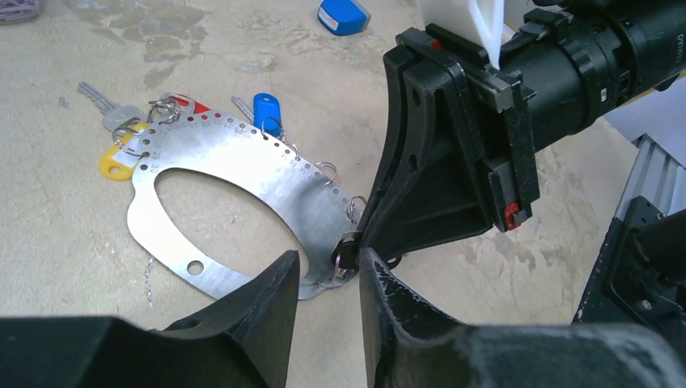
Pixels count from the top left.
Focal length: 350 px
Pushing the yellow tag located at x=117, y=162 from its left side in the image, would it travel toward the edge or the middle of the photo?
the middle
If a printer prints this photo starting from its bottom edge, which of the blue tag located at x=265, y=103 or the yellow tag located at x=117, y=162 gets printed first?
the yellow tag
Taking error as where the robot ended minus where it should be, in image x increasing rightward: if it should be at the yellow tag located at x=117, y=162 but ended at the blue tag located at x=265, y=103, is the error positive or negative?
positive
